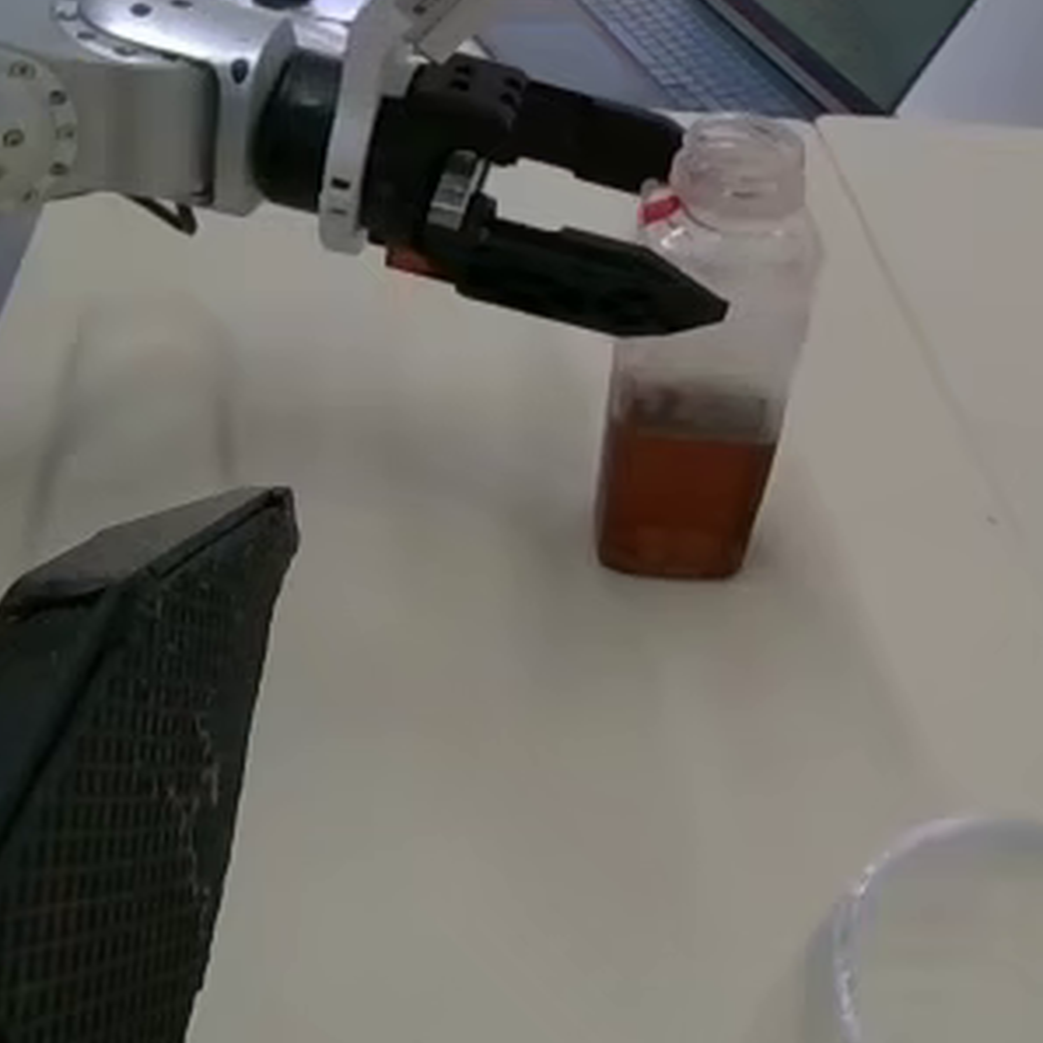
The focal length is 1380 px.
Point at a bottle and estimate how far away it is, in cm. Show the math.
Pixel: (694, 400)
Edge pixels: (671, 576), (750, 121)
Size in the image = √((750 − 671)² + (576 − 121)²) = 462 px
True size ≈ 14.4 cm
Depth = focal length × true size / size in the image = 1380 × 14.4 / 462 = 43.0 cm
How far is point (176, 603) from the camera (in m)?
0.080
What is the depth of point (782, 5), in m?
1.078
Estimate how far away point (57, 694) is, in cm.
6.7
